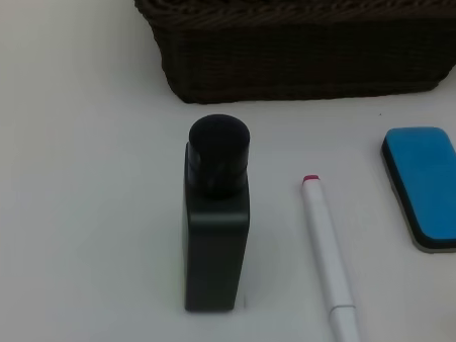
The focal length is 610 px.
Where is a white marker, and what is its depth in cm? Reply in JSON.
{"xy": [332, 269], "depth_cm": 42.1}
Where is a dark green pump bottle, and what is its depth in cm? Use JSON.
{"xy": [215, 226], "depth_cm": 33.2}
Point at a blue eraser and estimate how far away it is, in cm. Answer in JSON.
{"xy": [435, 186], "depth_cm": 46.1}
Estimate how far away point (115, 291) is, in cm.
42.1
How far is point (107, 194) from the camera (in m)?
0.471
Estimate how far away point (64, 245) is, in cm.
44.3
